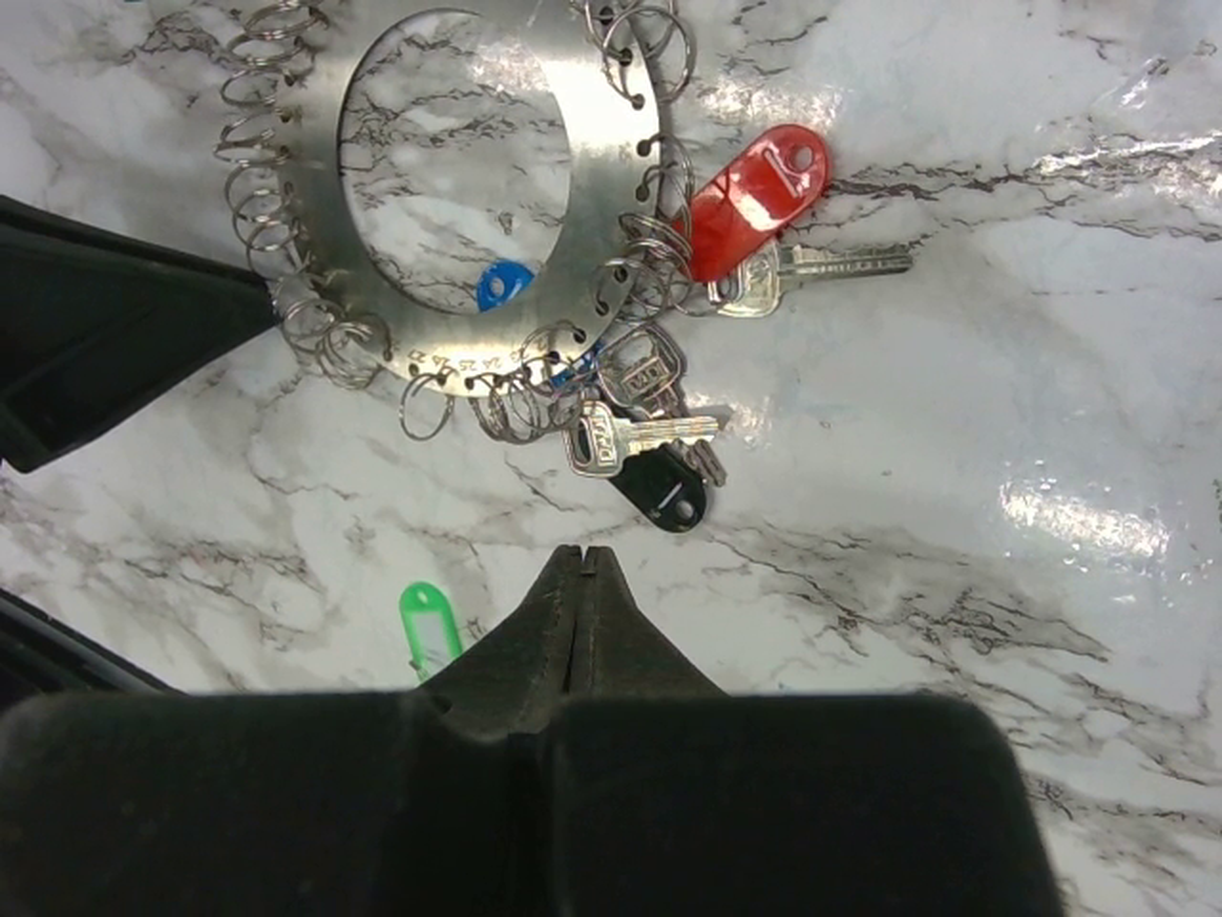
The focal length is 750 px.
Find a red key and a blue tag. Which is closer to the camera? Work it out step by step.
Red key: at (770, 186), depth: about 19.1 cm
Blue tag: at (506, 277), depth: about 23.4 cm
Comparison: 19.1 < 23.4
Answer: red key
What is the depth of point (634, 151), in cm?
20.5
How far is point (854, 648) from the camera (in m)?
0.23
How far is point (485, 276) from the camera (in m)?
0.24
